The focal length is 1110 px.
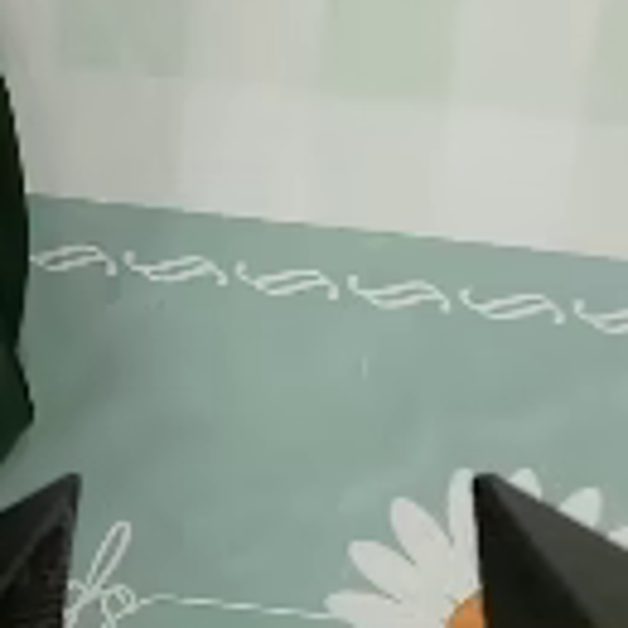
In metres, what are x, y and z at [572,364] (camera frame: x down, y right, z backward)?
(0.016, 0.082, -0.358)

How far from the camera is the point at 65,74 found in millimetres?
336

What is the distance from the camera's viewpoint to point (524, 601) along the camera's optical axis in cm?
17.3

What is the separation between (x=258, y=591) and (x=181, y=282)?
0.112 meters

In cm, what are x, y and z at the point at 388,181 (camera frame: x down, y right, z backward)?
(-4.1, 2.3, -34.4)

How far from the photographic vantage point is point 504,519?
180 millimetres

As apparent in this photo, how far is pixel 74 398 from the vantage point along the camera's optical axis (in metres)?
0.364

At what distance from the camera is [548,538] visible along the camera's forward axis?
0.546 feet

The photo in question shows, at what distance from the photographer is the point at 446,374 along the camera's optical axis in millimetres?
360

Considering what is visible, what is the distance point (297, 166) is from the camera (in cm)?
34.3

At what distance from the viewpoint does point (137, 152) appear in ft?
1.123

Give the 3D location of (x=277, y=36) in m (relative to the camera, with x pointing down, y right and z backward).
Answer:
(-0.084, -0.011, -0.333)

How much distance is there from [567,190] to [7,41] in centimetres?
17.8

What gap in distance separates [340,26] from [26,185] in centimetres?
11.0

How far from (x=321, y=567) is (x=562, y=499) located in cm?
8.4

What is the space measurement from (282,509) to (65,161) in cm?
13.5

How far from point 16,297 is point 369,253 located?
11.3 centimetres

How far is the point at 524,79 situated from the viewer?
1.098 ft
